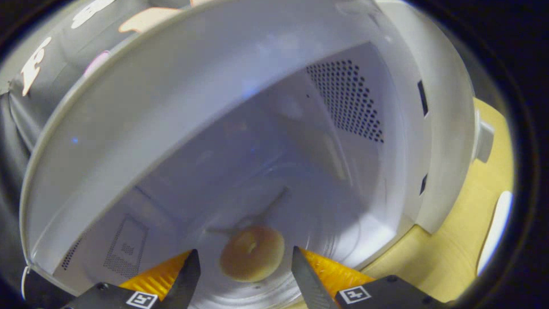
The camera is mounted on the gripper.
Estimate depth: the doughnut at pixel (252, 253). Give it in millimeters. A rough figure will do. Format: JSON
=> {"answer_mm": 190}
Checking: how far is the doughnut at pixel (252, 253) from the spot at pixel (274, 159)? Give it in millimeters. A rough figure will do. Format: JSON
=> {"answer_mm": 176}
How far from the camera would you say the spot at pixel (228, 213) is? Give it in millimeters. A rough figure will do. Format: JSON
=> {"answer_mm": 273}
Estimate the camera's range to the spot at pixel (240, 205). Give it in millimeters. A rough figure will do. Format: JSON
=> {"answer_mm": 276}
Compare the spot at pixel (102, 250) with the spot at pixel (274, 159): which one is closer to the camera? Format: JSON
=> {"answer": "spot at pixel (102, 250)"}
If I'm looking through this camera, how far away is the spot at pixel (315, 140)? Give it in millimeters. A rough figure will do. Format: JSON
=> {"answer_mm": 196}
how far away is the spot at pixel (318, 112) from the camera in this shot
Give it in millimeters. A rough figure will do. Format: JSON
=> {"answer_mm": 147}
